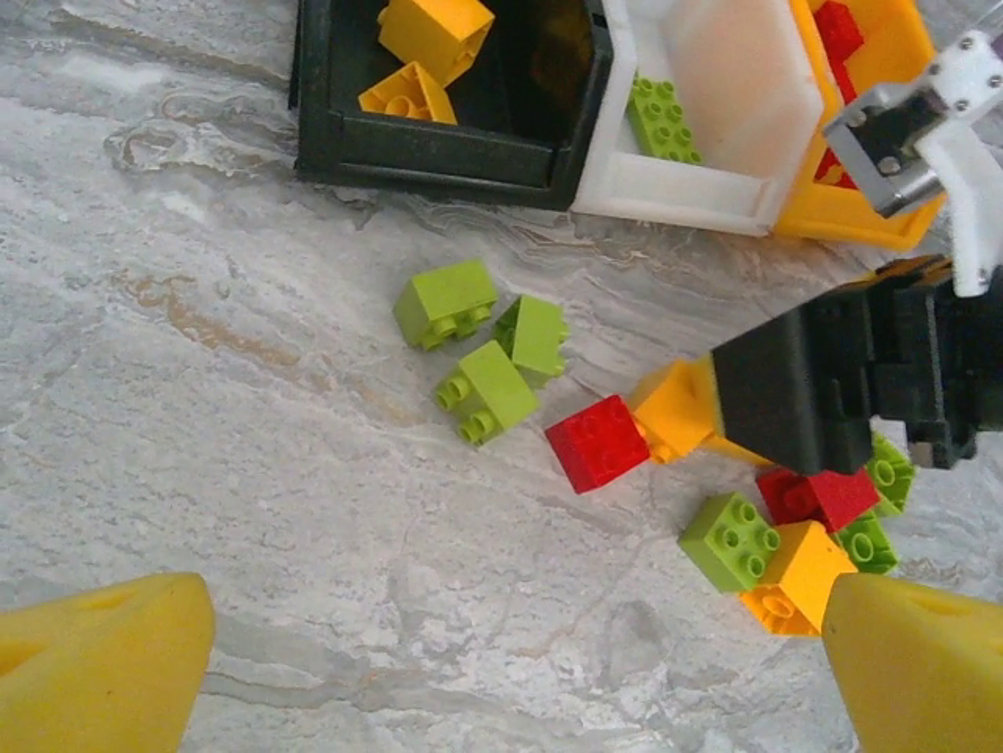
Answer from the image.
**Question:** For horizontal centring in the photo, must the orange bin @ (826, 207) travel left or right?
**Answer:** Left.

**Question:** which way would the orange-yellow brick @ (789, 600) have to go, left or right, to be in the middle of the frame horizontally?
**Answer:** Left.

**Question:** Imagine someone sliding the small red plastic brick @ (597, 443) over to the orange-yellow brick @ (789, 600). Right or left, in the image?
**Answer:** Right.

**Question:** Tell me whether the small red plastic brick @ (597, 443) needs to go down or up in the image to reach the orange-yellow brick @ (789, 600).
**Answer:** Down.

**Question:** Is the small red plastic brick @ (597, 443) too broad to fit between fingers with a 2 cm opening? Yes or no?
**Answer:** Yes.

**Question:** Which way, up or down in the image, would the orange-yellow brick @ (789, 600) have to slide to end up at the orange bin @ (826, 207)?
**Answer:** Up.

